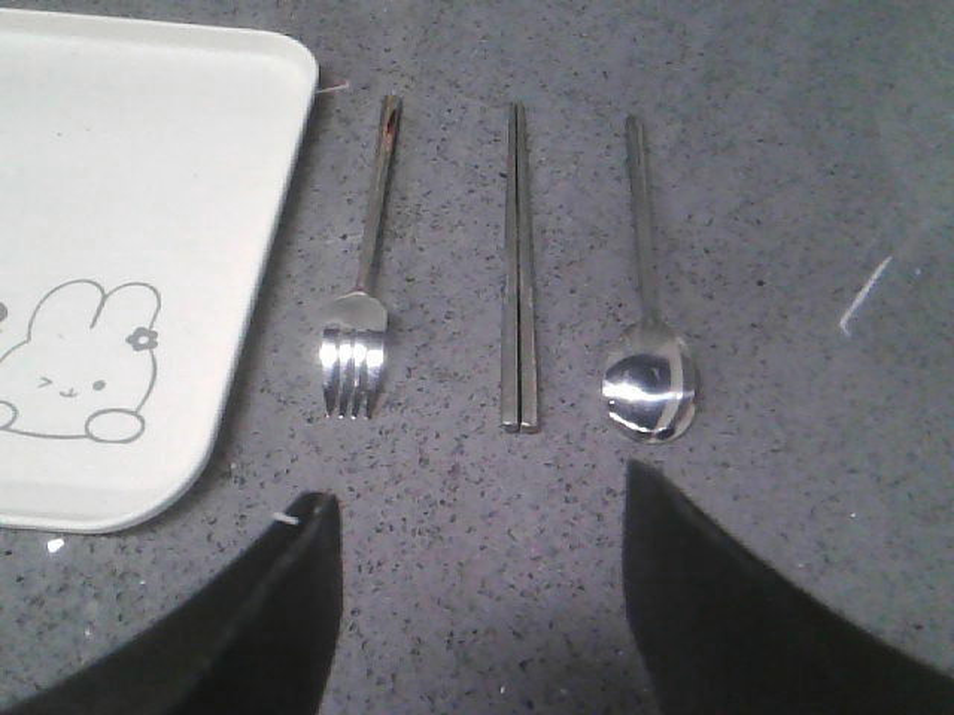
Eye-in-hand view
Is the fork at pixel (355, 316) to your left, gripper-wise?
Answer:
Yes
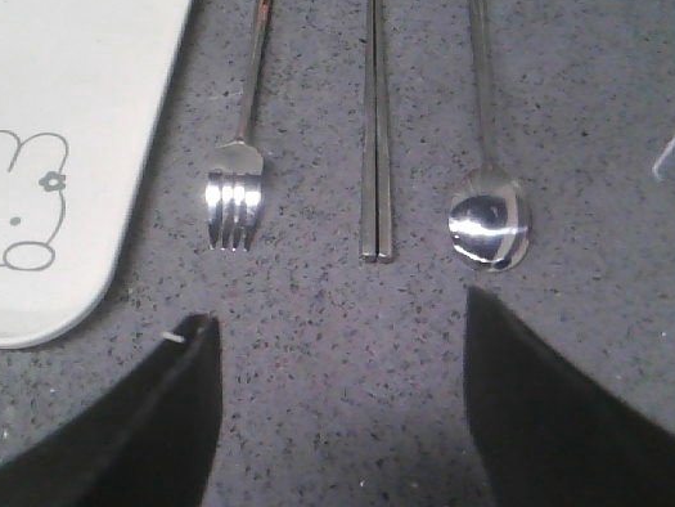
Is the spoon at pixel (487, 207) to your left, gripper-wise?
Answer:
No
